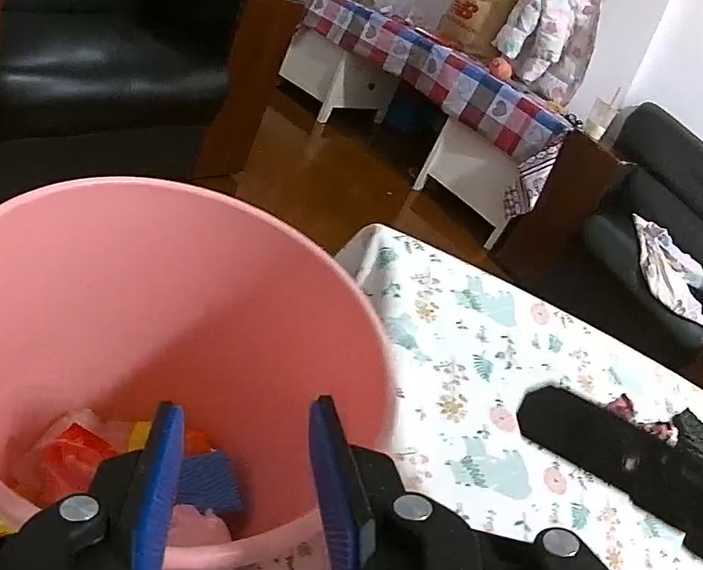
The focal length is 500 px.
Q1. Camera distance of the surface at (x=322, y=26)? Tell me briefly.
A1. From the viewpoint of this photo, the surface at (x=322, y=26) is 185.7 centimetres away.

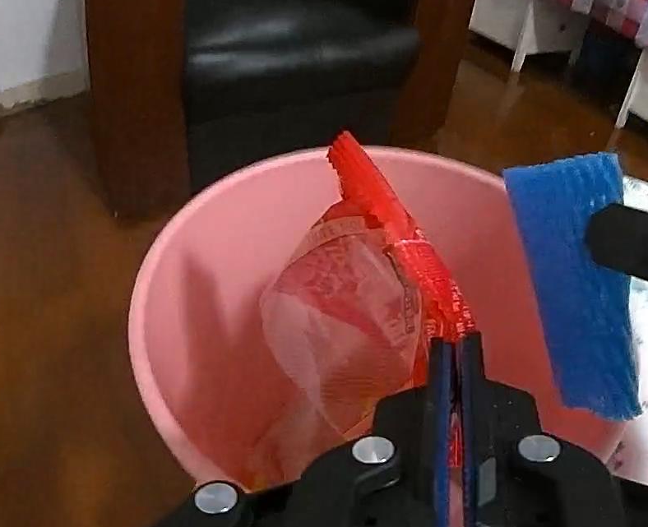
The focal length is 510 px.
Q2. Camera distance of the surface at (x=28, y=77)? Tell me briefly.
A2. From the viewpoint of this photo, the surface at (x=28, y=77) is 134.4 centimetres away.

